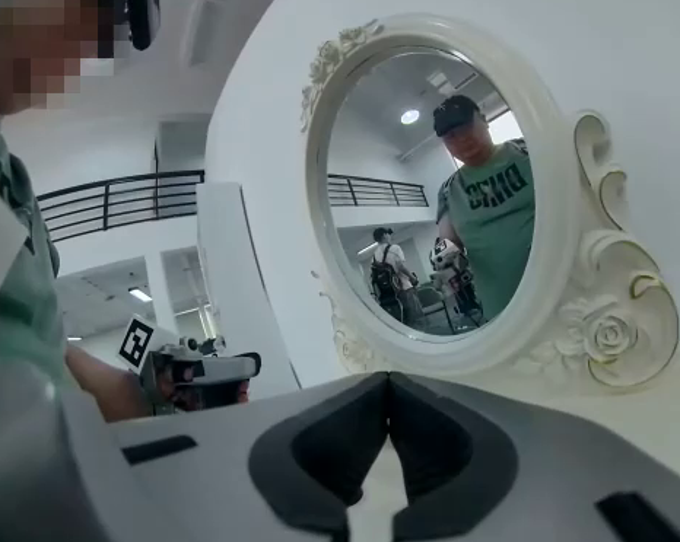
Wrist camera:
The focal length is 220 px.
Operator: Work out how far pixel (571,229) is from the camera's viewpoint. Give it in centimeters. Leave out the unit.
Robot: 14.4
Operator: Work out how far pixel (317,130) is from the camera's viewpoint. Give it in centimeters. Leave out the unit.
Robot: 48.6
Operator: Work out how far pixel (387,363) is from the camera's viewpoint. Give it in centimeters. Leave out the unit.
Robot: 44.3
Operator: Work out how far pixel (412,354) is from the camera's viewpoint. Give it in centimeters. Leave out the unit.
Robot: 36.7
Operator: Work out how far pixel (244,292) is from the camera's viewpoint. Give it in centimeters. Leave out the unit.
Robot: 112.5
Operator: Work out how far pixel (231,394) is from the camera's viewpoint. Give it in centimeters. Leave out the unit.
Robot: 25.4
